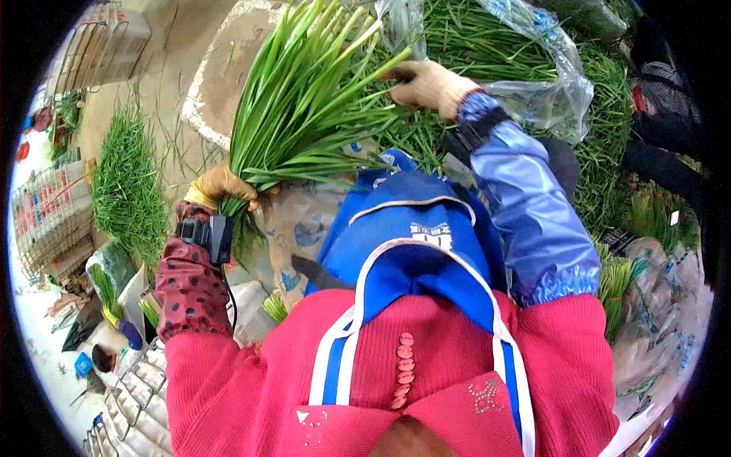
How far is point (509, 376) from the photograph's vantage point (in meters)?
0.12

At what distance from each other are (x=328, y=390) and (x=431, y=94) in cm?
32.8

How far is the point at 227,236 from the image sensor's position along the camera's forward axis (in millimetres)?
291

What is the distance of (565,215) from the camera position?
179 millimetres

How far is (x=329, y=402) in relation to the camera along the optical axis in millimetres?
120

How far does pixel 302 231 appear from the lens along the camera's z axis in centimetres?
35.3

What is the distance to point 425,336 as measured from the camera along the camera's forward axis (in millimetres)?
179

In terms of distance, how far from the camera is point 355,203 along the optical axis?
358 mm

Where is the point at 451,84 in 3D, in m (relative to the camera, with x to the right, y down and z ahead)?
(0.109, -0.187, 0.235)

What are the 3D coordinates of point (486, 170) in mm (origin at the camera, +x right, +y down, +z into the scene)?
(142, -73, 238)

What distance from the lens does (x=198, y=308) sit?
0.21 metres

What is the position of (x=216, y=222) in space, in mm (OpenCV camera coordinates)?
(-208, -17, 282)

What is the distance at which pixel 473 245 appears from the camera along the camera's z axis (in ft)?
0.94

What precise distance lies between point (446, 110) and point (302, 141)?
192mm
